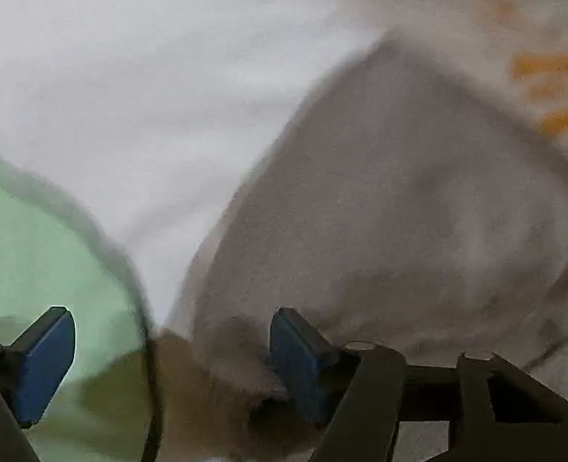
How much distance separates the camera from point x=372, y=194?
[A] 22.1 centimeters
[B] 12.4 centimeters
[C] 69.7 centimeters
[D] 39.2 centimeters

A

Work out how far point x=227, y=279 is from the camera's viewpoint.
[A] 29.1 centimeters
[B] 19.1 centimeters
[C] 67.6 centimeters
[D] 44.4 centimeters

B

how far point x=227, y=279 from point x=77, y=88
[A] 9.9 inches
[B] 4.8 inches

B

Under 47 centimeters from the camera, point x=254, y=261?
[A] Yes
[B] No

A

